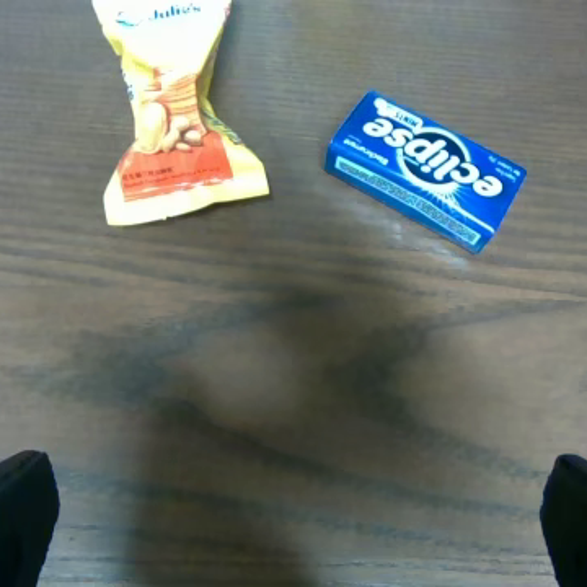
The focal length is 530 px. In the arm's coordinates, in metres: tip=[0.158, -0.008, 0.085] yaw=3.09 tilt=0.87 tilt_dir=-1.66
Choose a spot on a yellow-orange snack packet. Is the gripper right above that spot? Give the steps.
Yellow-orange snack packet: pixel (188, 168)
Going straight down, the gripper lands at: (279, 501)
Gap right in the image ≈ -0.039 m
Gap up in the image ≈ 0.122 m
Image right, in the arm's axes = (cos(yaw), sin(yaw)) = (cos(3.09), sin(3.09)) = (-0.999, 0.052)
Image up, in the arm's axes = (-sin(yaw), cos(yaw)) = (-0.052, -0.999)
Move = gap right × image right + gap up × image up = -0.039 × (-0.999, 0.052) + 0.122 × (-0.052, -0.999) = (0.033, -0.124) m
Target = tip + move = (0.158, -0.008) + (0.033, -0.124) = (0.191, -0.132) m
Distance to move = √(0.033² + (-0.124)²) = 0.128 m
Lined up (within 0.02 m)? 0.128 ≥ 0.02, so no
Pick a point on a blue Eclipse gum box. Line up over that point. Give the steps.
Blue Eclipse gum box: pixel (406, 160)
Going straight down, the gripper lands at: (279, 501)
Gap right in the image ≈ 0.048 m
Gap up in the image ≈ 0.130 m
Image right, in the arm's axes = (cos(yaw), sin(yaw)) = (cos(3.09), sin(3.09)) = (-0.999, 0.052)
Image up, in the arm's axes = (-sin(yaw), cos(yaw)) = (-0.052, -0.999)
Move = gap right × image right + gap up × image up = 0.048 × (-0.999, 0.052) + 0.130 × (-0.052, -0.999) = (-0.055, -0.127) m
Target = tip + move = (0.158, -0.008) + (-0.055, -0.127) = (0.103, -0.135) m
Distance to move = √((-0.055)² + (-0.127)²) = 0.138 m
Lined up before moving (within 0.02 m)? 0.138 ≥ 0.02, so no
